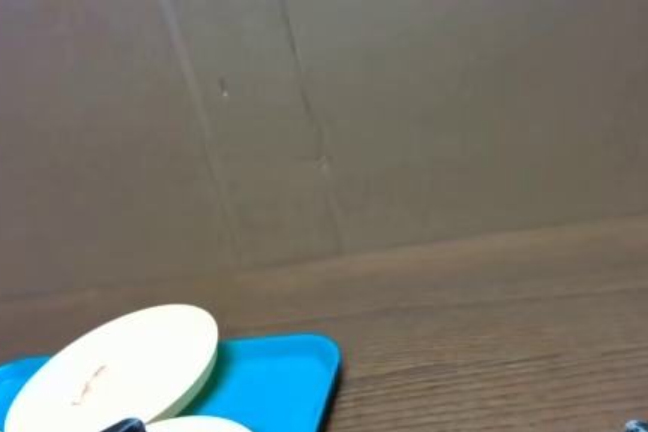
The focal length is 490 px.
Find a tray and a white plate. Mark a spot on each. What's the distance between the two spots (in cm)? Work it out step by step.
Tray: at (270, 387), depth: about 41.5 cm
White plate: at (131, 372), depth: about 46.8 cm
Gap across the image: about 14.7 cm
Depth gap = 46.8 - 41.5 = 5.3 cm
Straight-line distance = sqrt(gap across the image^2 + depth gap^2) = sqrt(14.7^2 + 5.3^2) = 15.6 cm
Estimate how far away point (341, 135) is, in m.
0.59
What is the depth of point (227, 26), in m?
0.55
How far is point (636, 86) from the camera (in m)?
0.51
